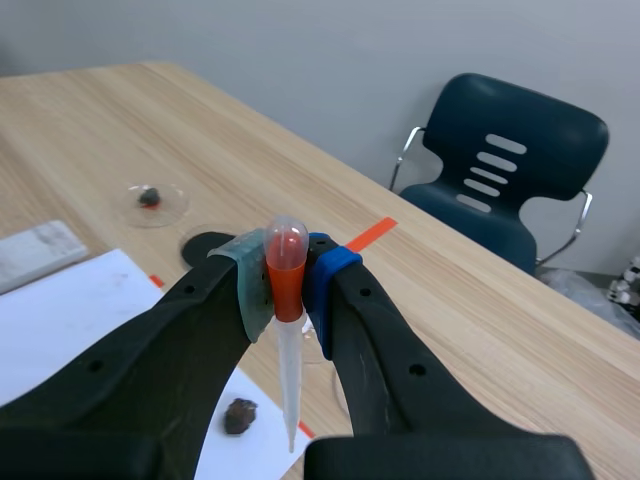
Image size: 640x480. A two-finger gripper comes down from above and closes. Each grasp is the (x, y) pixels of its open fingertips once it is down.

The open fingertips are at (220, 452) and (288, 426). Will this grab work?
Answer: No

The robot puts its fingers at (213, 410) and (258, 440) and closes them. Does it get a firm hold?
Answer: Yes

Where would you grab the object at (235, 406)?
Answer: [[212, 417], [266, 420]]

